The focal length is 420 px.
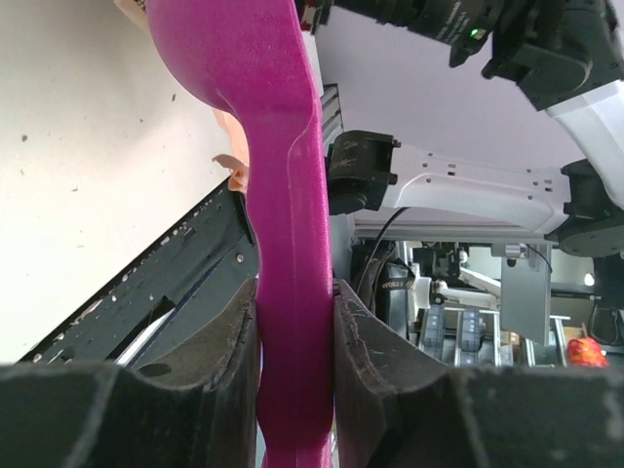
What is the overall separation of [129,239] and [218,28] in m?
0.244

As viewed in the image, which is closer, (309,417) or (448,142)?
(309,417)

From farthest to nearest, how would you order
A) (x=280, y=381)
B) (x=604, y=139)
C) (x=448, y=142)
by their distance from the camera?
1. (x=448, y=142)
2. (x=604, y=139)
3. (x=280, y=381)

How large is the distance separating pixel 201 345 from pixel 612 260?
101.1 cm

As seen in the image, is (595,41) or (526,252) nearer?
(595,41)

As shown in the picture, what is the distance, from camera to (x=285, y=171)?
0.385ft

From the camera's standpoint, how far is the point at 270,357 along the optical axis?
117 millimetres

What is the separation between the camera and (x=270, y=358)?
117mm

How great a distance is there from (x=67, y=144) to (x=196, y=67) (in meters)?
0.198

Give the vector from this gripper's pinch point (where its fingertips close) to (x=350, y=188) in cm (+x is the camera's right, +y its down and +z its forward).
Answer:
(4.7, -6.8, 31.2)

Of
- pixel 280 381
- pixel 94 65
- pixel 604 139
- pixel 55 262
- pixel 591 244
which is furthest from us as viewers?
pixel 591 244

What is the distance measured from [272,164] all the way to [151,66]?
0.906 ft

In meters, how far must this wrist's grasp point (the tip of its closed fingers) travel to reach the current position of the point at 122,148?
0.227

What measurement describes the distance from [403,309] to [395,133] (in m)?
0.371

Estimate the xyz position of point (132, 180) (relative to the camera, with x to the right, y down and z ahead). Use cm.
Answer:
(-13.9, -4.1, 32.0)

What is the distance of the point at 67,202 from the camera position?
26.8 cm

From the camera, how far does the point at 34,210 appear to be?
0.814 feet

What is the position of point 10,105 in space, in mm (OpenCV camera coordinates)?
(-173, -73, 234)

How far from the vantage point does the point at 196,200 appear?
397 mm

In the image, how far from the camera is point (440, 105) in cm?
73.1

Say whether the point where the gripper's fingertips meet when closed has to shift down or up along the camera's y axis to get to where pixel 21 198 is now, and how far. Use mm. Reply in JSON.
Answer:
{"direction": "up", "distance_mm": 39}

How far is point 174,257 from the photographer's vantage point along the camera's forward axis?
0.364 meters

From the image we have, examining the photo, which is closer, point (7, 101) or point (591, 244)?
point (7, 101)

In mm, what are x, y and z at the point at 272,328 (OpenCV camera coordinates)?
(-11, 26, 117)

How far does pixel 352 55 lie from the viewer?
2.389 feet

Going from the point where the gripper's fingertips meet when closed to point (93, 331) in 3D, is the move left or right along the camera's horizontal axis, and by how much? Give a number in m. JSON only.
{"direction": "left", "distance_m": 0.148}
